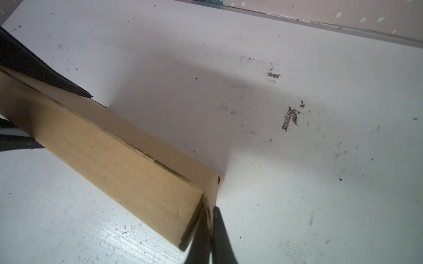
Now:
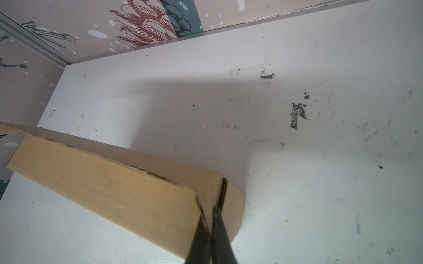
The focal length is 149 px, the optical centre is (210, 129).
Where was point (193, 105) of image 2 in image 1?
[196, 78]
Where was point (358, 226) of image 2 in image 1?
[311, 219]
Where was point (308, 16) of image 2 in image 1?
[323, 32]
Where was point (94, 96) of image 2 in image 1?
[80, 29]
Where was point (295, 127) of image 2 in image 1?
[285, 129]
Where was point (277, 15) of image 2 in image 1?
[297, 19]
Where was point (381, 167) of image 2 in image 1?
[340, 179]
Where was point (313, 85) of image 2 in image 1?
[310, 97]
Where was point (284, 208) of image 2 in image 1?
[258, 194]
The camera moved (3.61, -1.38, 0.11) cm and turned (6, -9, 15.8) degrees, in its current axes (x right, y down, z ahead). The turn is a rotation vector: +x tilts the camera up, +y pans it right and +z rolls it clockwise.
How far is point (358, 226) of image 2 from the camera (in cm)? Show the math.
Match in image 1: (311, 219)
Lens distortion: small, but non-square pixels can throw off triangulation
Estimated depth ~ 19.0 cm
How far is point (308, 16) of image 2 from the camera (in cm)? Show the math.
Match in image 1: (323, 32)
Lens distortion: small, but non-square pixels can throw off triangulation
Estimated depth ~ 31.2 cm
